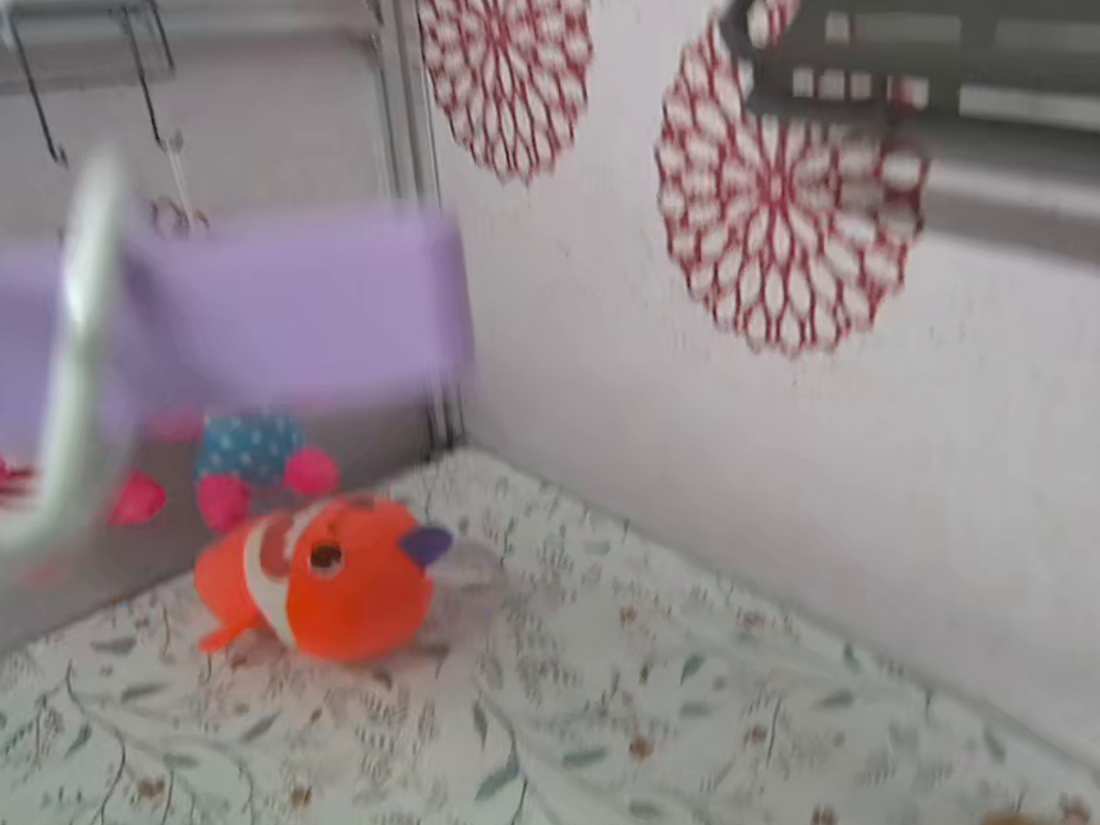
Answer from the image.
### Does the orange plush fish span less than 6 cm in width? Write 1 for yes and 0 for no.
0

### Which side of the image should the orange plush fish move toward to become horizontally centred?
right

